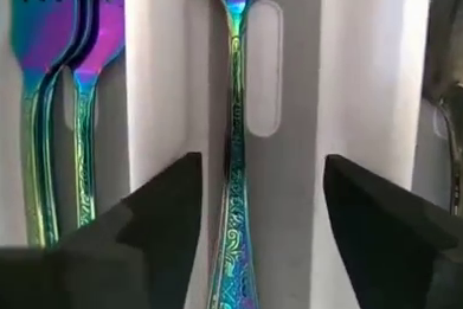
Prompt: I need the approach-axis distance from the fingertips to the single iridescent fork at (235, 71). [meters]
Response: approximately 0.013 m

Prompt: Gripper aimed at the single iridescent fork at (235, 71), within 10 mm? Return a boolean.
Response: false

